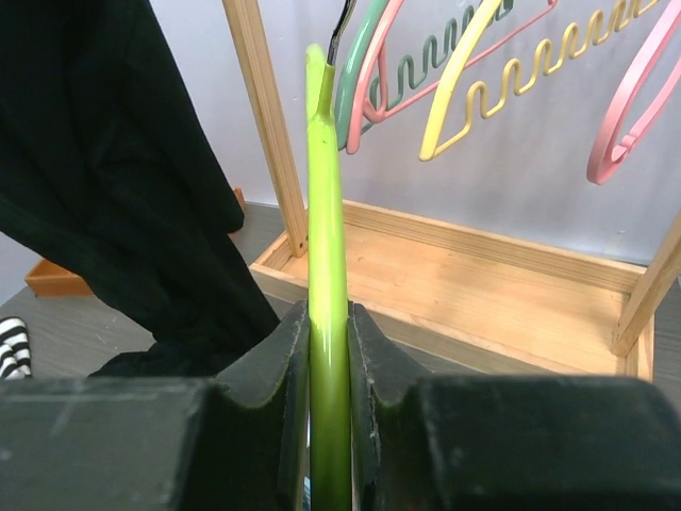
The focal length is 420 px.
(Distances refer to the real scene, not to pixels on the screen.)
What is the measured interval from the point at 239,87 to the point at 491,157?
47.3 centimetres

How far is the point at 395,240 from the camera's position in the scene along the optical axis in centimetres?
78.0

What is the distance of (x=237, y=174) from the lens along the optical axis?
3.035 ft

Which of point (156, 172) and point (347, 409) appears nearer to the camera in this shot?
point (347, 409)

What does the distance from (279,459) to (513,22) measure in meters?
0.66

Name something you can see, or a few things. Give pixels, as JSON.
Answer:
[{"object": "green hanger", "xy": [326, 192]}]

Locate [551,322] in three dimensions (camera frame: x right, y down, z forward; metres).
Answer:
(0.318, 0.090, 0.608)

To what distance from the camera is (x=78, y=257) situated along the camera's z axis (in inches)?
10.05

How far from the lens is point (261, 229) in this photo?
0.86 meters

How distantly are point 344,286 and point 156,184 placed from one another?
0.19 m

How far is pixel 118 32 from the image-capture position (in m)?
0.22

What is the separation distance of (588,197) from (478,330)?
299mm

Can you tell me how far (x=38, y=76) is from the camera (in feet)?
0.67

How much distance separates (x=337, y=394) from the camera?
0.11m

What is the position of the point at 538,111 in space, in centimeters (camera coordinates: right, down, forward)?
(30.6, -22.4, 62.2)

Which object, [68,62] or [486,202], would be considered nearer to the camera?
[68,62]

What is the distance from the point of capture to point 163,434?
0.103ft

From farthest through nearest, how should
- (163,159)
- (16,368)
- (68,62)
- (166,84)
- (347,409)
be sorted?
(16,368), (163,159), (166,84), (68,62), (347,409)
